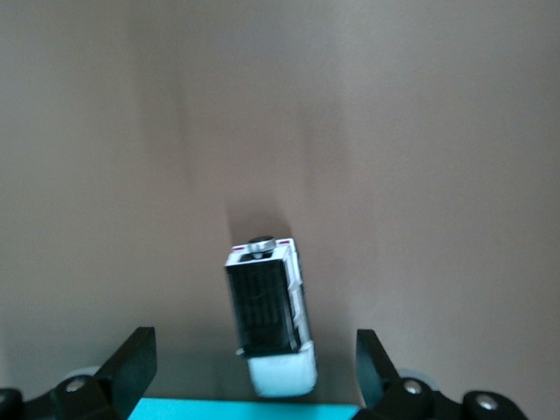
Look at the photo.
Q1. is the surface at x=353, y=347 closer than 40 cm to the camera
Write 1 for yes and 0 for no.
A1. 1

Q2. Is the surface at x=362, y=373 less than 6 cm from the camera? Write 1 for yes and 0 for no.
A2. 0

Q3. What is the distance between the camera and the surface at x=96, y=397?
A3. 10.1 cm

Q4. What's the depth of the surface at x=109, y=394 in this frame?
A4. 11.2 cm

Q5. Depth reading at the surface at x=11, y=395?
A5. 10.3 cm

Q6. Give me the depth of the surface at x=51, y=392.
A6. 10.4 cm

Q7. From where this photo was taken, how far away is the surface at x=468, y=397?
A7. 9.8 cm

